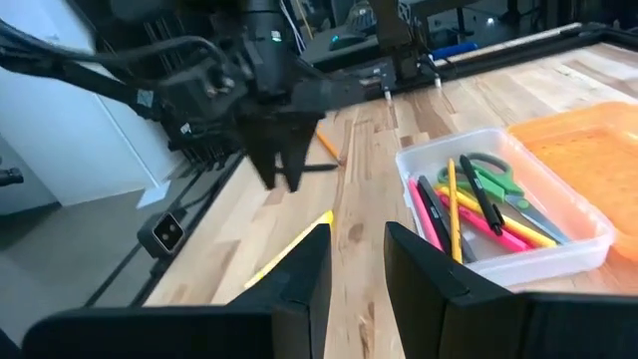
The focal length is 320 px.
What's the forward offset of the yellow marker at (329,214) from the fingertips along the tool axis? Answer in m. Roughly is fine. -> 0.27 m.
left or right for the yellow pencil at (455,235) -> right
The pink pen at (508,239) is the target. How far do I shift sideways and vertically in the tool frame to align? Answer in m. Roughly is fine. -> The in-plane displacement from the gripper axis to the pink pen at (508,239) amounts to 0.15 m to the right and 0.09 m down.
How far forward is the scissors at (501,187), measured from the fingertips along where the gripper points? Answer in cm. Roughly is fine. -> About 22 cm, forward only.
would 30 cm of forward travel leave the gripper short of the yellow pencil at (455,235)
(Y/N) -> N
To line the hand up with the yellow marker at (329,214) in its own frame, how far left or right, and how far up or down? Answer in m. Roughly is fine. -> You'd move 0.01 m to the left and 0.13 m down.
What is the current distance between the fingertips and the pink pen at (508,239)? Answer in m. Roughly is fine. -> Something like 0.23 m.
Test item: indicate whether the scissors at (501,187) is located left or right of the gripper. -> I'd say right.
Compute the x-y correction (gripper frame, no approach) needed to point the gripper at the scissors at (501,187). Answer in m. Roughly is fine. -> To line the gripper up with the scissors at (501,187) in its own frame, it should move 0.17 m to the right and 0.07 m down.
